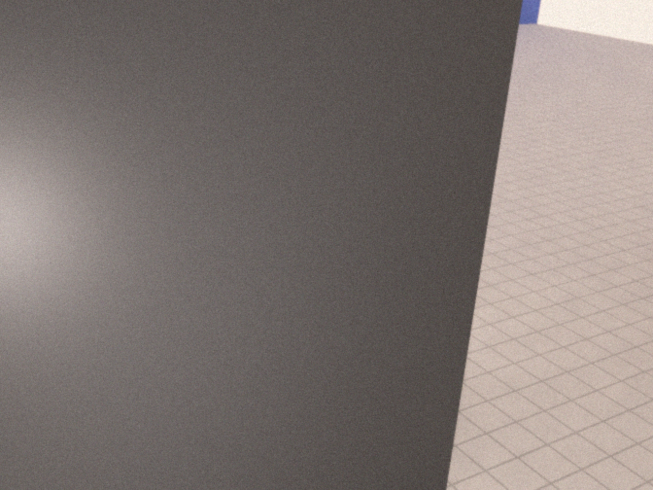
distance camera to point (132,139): 46.5 cm
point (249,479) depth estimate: 65.0 cm
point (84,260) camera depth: 46.9 cm
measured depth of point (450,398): 83.8 cm
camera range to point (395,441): 79.2 cm
